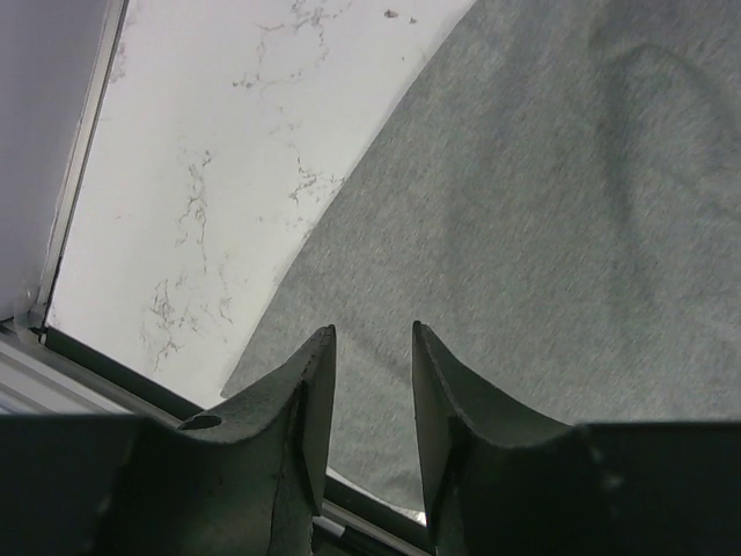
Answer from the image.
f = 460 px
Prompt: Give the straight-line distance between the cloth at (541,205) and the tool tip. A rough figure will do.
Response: 0.19 m

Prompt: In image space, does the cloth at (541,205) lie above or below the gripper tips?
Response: above

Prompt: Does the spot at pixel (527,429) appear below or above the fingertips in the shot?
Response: below

